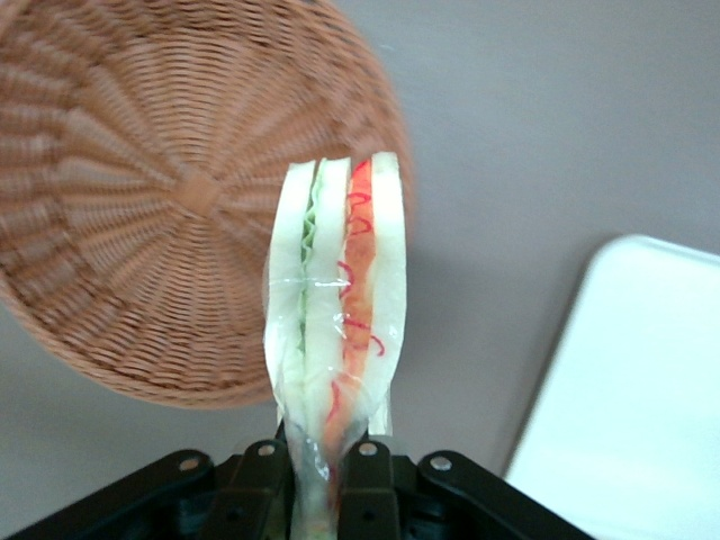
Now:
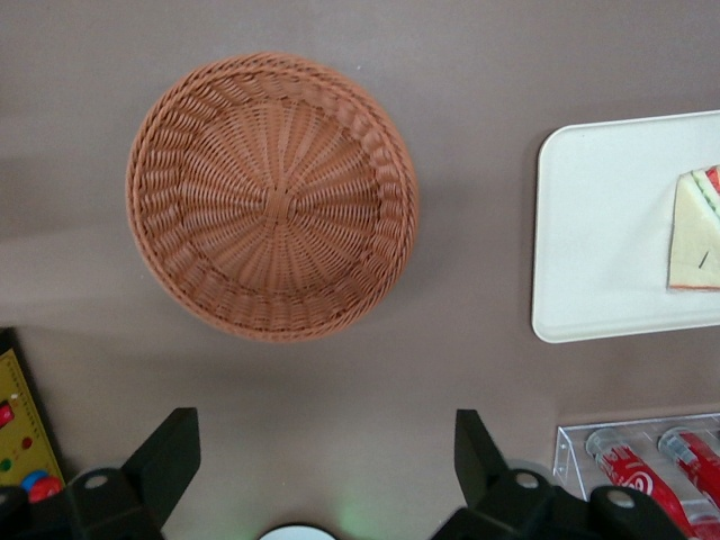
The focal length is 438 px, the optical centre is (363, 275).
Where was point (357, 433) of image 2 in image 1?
out of view
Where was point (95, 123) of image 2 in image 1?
out of view
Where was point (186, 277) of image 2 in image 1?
[17, 245]
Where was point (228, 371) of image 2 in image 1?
[50, 404]
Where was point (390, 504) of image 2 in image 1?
out of view
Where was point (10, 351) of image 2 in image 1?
out of view
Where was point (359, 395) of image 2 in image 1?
hidden
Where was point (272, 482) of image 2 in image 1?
out of view
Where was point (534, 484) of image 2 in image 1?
on the gripper
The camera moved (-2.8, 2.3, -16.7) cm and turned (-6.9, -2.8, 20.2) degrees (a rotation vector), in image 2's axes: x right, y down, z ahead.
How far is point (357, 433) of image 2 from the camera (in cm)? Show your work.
Same point in image 1: out of view, so can't triangulate
Depth: about 60.7 cm
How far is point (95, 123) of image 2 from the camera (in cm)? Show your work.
Same point in image 1: out of view, so can't triangulate
Depth: about 45.3 cm
